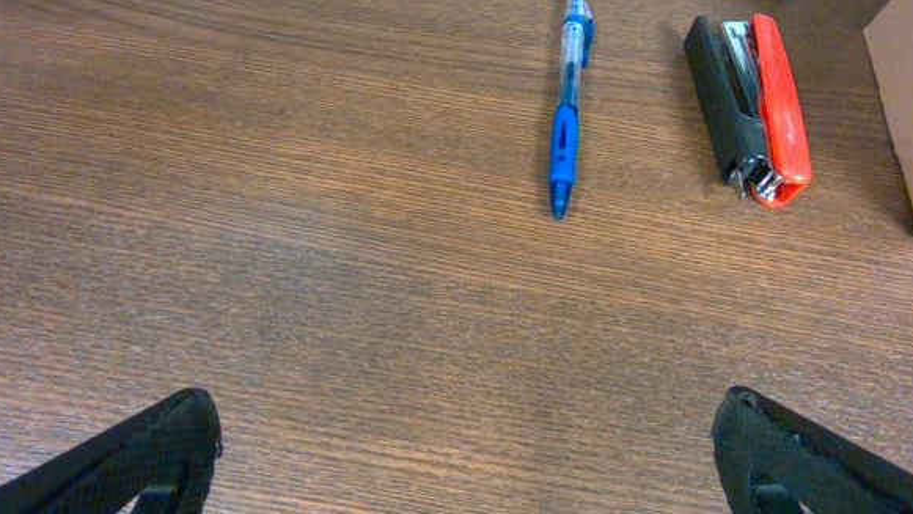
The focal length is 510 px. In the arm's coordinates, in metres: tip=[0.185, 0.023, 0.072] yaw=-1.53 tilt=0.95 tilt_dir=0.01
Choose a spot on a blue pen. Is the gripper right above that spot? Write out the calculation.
Blue pen: pixel (577, 24)
Where the gripper would land: (458, 453)
Error right in the image ≈ 0.055 m
Error up in the image ≈ 0.199 m
Image right, in the arm's axes = (cos(yaw), sin(yaw)) = (cos(-1.53), sin(-1.53)) = (0.041, -0.999)
Image up, in the arm's axes = (-sin(yaw), cos(yaw)) = (0.999, 0.041)
Move = error right · image right + error up · image up = 0.055 · (0.041, -0.999) + 0.199 · (0.999, 0.041) = (0.201, -0.047) m
Target = tip + move = (0.185, 0.023) + (0.201, -0.047) = (0.386, -0.024) m
Length of the move = √(0.201² + (-0.047)²) = 0.206 m
Lined up (within 0.02 m)? 0.206 ≥ 0.02, so no
